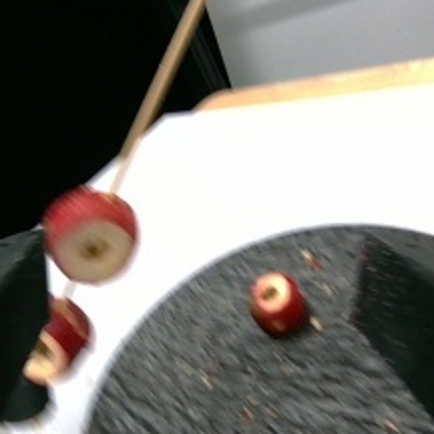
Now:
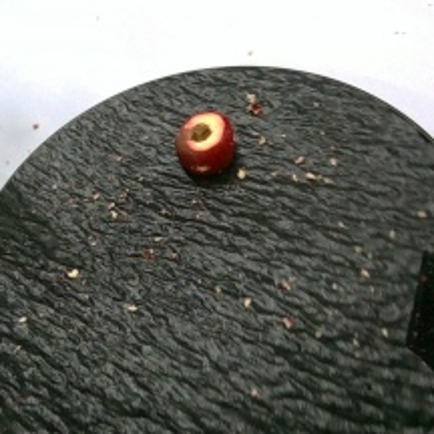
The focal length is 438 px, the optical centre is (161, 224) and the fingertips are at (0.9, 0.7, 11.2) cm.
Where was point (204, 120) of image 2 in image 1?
[268, 281]
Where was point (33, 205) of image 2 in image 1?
[132, 386]
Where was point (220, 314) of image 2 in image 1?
out of view
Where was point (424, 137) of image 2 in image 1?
out of view
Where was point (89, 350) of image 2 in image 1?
out of view
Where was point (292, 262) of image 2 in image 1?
[389, 399]
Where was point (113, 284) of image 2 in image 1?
out of view
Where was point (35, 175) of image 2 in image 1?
[130, 358]
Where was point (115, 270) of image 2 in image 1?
out of view
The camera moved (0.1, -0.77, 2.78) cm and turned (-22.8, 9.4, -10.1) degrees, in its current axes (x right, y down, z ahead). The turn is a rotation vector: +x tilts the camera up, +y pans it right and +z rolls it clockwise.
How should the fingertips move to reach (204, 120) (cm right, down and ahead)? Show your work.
Same point in image 1: (268, 281)
Lens distortion: small
Without the rotation = (268, 281) rotated by (22.8, -9.4, 10.1) degrees = (199, 117)
Parallax in x = 199 - 204 = -5 px, too small to triangulate
Estimated depth: about 20.7 cm
Right of the camera = (x - centre x) * depth / focal length = (204 - 161) * 20.7 / 438 = 2.0 cm
Down from the camera = (y - centre y) * depth / focal length = (120 - 224) * 20.7 / 438 = -4.9 cm
From the fingertips = (right, down, depth) - fingertips = (2.0, -4.9, 20.7) - (0.9, 0.7, 11.2) = (1.1, -5.6, 9.5) cm
Would the fingertips close on that exact spot? no
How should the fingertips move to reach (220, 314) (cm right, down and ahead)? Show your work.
Same point in image 1: out of view, so can't triangulate
Estimated depth: about 17.1 cm
Right of the camera = (x - centre x) * depth / focal length = (220 - 161) * 17.1 / 438 = 2.3 cm
Down from the camera = (y - centre y) * depth / focal length = (314 - 224) * 17.1 / 438 = 3.5 cm
From the fingertips = (right, down, depth) - fingertips = (2.3, 3.5, 17.1) - (0.9, 0.7, 11.2) = (1.4, 2.8, 5.9) cm
Would the fingertips close on that exact spot? no
